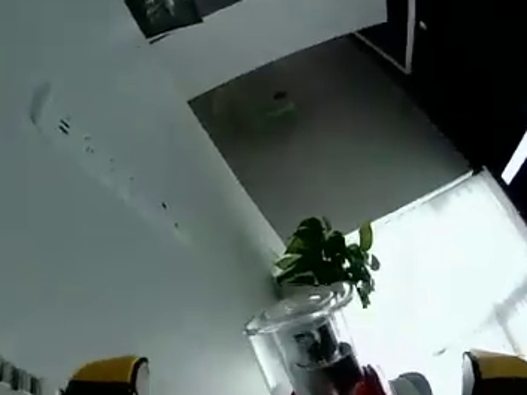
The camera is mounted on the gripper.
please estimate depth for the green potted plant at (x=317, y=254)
Approx. 94.6 cm.
